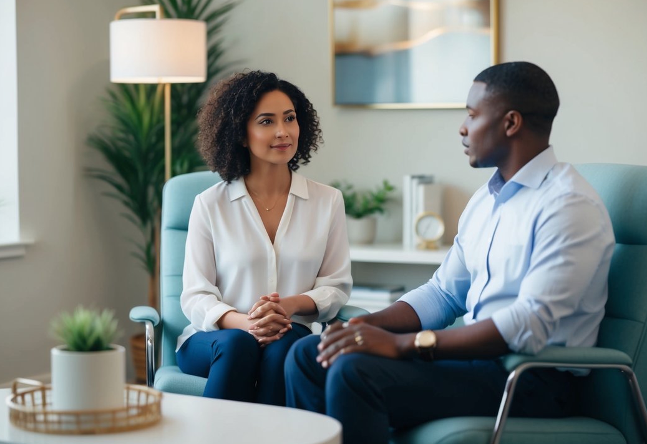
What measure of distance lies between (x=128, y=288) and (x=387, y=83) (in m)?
1.62

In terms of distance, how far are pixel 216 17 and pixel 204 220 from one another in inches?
75.9

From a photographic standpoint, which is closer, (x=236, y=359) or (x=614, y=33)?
(x=236, y=359)

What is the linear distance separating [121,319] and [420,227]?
5.22ft

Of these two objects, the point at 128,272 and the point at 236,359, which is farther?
the point at 128,272

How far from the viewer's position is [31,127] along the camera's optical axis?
383 cm

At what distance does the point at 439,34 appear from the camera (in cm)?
383

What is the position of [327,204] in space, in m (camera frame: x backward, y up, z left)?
(-2.65, 0.05, -0.01)

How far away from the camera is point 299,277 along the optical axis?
2578 mm

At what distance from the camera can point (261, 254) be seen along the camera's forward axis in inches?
101

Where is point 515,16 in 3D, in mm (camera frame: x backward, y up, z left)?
(-3695, 837, -781)

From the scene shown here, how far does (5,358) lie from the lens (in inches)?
149

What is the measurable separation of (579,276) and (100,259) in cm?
284

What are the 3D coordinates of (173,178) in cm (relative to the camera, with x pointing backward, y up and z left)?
(-291, 14, 48)

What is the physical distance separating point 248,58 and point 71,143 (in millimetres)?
914

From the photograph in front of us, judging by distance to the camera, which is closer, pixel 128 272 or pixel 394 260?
pixel 394 260

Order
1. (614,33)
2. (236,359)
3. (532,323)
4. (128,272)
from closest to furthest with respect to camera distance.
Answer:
(532,323) < (236,359) < (614,33) < (128,272)

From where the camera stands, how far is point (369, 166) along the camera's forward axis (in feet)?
13.3

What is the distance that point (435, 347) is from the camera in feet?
6.42

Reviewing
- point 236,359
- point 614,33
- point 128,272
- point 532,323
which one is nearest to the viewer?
point 532,323

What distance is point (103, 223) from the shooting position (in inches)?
168

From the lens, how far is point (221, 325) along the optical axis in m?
2.50

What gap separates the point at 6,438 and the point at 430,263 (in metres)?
2.38
